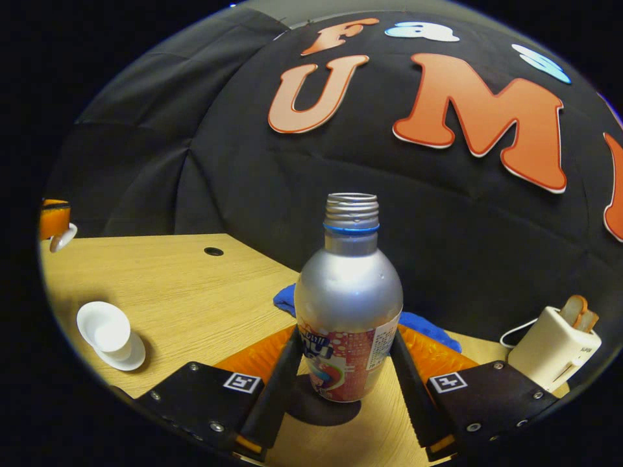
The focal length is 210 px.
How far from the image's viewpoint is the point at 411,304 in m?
0.396

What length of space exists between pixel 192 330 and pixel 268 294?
0.635ft

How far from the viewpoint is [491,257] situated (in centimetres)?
29.1

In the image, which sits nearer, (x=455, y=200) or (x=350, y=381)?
(x=350, y=381)

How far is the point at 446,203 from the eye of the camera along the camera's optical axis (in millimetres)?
332

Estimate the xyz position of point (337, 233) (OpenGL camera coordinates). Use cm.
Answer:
(1.2, 0.0, -9.8)

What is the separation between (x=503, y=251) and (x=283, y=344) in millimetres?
422

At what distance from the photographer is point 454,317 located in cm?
34.6

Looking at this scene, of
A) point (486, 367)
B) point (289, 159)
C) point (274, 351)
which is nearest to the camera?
point (486, 367)

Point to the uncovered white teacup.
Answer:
(104, 328)

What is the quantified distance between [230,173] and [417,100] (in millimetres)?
640

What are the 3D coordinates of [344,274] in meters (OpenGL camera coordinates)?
(0.015, -0.022, -0.097)

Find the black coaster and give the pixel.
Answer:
[317, 410]

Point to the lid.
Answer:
(63, 239)

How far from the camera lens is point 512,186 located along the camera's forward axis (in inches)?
9.58

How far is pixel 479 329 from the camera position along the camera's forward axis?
31.3cm

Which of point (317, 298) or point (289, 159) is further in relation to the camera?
point (289, 159)

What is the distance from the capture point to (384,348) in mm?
104

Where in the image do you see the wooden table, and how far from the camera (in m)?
(187, 285), 0.353 m

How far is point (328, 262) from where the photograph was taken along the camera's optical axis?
0.337ft

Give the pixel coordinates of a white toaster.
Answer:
(554, 347)

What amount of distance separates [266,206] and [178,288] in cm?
35.8
